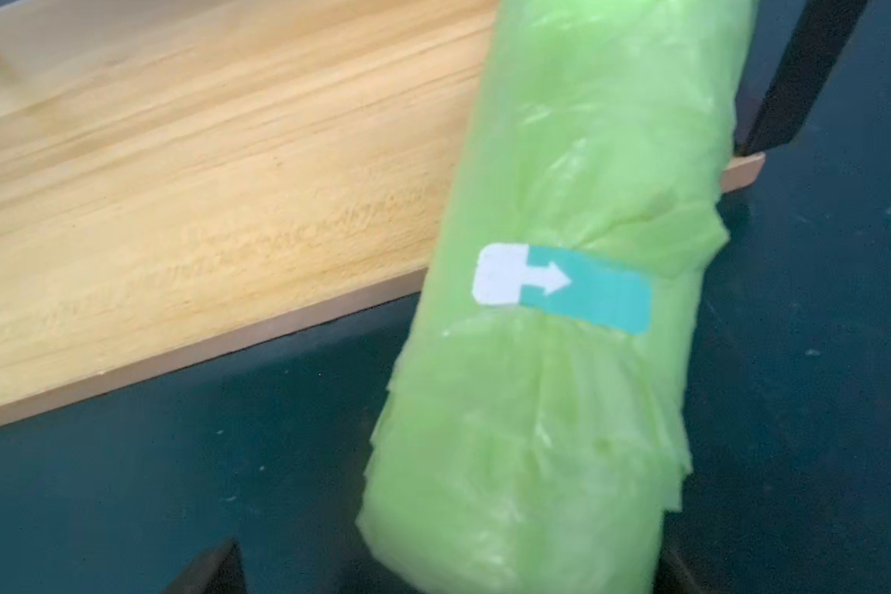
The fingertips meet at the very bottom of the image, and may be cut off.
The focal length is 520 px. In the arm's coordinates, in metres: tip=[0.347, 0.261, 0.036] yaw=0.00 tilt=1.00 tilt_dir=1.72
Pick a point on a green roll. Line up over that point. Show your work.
Green roll: pixel (528, 468)
Going straight down, the gripper lands at: (471, 591)
Offset right in the image ≈ 0.016 m
Offset up in the image ≈ 0.014 m
Image right, in the arm's axes = (cos(yaw), sin(yaw)) = (cos(0.00), sin(0.00)) = (1.000, 0.000)
Image up, in the arm's axes = (-sin(yaw), cos(yaw)) = (0.000, 1.000)
Move = offset right * image right + offset up * image up = 0.016 * (1.000, 0.000) + 0.014 * (0.000, 1.000) = (0.016, 0.014) m
New position = tip + move = (0.347, 0.261) + (0.016, 0.014) = (0.363, 0.275) m
Length of the move = sqrt(0.016^2 + 0.014^2) = 0.021 m
Lined up to begin with (within 0.02 m)? 0.021 >= 0.02, so no
